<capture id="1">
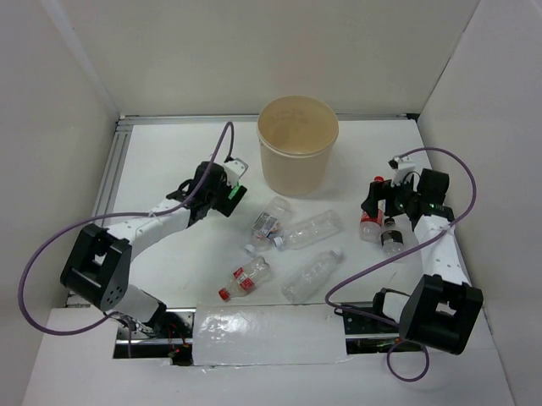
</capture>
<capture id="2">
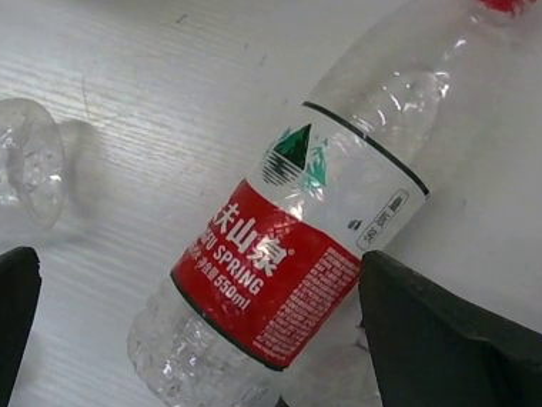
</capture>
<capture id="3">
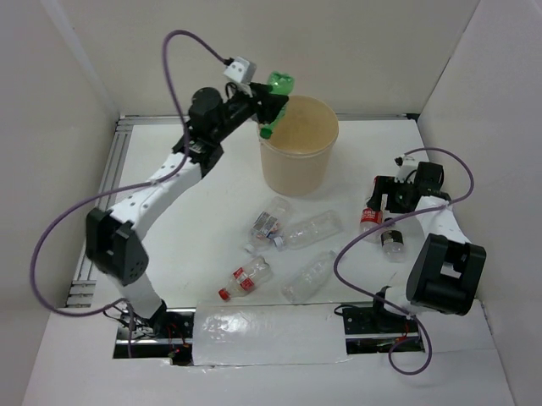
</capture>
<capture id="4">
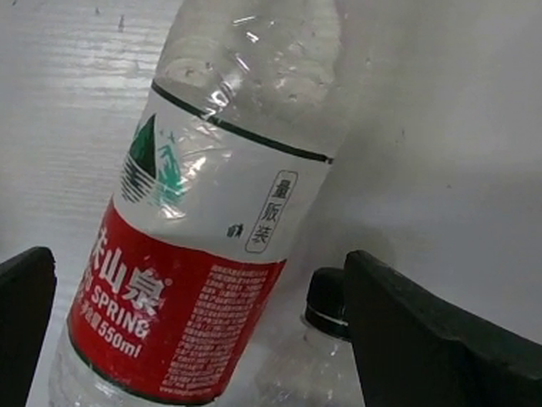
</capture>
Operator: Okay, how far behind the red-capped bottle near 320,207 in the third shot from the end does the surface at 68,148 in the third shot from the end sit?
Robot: It's 67 millimeters farther away.
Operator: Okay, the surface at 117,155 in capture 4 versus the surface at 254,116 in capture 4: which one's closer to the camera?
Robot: The surface at 254,116 in capture 4 is closer to the camera.
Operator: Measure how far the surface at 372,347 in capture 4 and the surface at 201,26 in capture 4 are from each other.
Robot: Close to 97 millimeters.
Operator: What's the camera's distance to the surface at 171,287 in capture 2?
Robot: I'd estimate 220 millimeters.
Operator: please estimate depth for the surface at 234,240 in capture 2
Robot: Estimated at 210 millimeters.
